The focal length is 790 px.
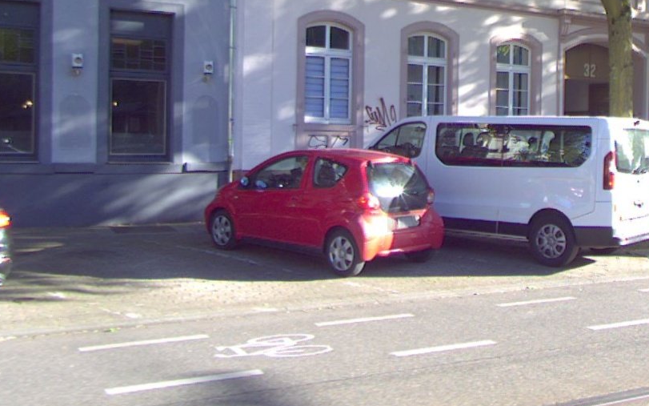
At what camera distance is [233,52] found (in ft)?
47.7

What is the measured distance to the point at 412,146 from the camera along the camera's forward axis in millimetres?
11795

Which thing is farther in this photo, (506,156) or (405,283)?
(506,156)

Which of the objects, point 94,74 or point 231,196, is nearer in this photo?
point 231,196

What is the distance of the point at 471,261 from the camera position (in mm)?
9911

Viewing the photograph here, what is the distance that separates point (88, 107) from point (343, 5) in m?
5.06

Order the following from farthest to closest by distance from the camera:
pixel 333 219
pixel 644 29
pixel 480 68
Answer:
pixel 644 29 → pixel 480 68 → pixel 333 219

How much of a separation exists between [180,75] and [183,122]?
0.81 m

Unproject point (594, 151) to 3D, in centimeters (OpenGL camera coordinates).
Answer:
(348, 63, -983)

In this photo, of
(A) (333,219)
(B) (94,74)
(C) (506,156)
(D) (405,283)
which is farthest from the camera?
(B) (94,74)

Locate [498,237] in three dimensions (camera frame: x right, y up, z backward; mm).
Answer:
(2687, -517, -11954)

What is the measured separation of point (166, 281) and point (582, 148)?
5351 millimetres

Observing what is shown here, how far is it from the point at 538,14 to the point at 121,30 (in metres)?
8.95

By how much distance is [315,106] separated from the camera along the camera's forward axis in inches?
609

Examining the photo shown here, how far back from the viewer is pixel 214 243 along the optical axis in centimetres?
1087

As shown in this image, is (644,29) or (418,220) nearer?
(418,220)

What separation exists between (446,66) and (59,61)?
24.6 ft

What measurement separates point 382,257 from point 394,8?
7192mm

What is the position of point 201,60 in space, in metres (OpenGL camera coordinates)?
(-2.14, 2.42, -14.11)

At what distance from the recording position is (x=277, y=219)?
408 inches

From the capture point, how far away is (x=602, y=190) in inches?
386

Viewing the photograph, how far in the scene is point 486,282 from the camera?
8774 millimetres

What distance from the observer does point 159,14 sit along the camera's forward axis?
14.1 metres
